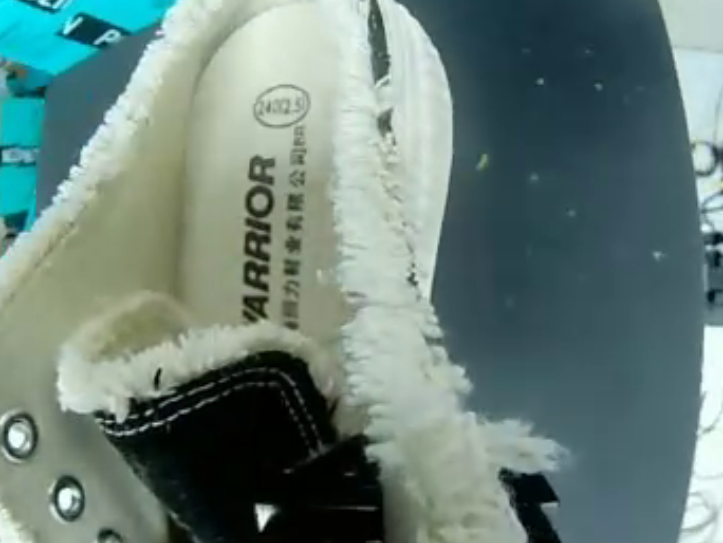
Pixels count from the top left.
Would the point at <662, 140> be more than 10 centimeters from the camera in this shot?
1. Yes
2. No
1
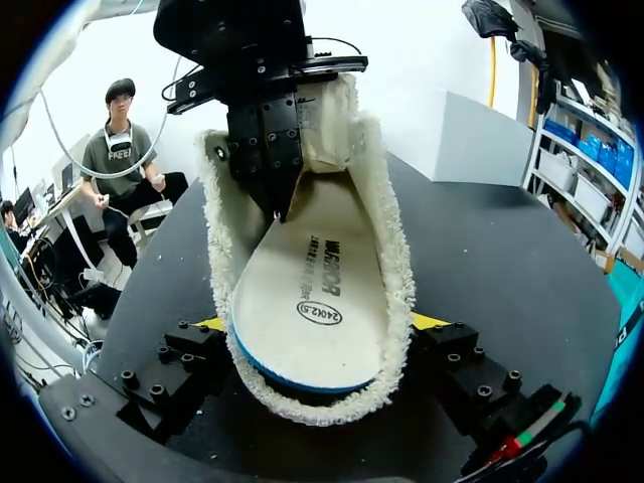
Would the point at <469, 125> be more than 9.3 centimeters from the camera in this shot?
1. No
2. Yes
2
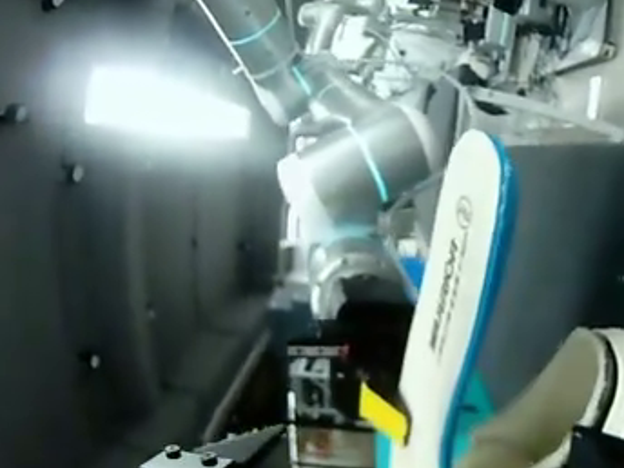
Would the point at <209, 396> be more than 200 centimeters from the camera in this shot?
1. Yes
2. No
1
